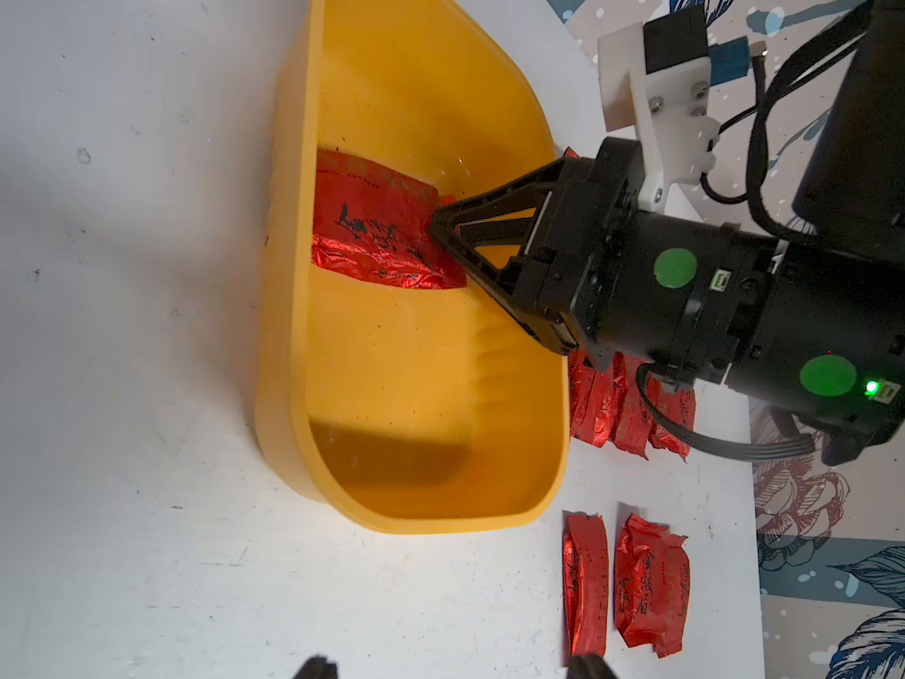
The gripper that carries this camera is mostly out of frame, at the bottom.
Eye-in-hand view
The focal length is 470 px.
> Test item: indicate whether the shallow yellow-orange plastic storage box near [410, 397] is located left or right of the gripper.
Left.
> How far does the arm still need to advance before the fingertips are even with the shallow yellow-orange plastic storage box? A rough figure will do.
~17 cm.
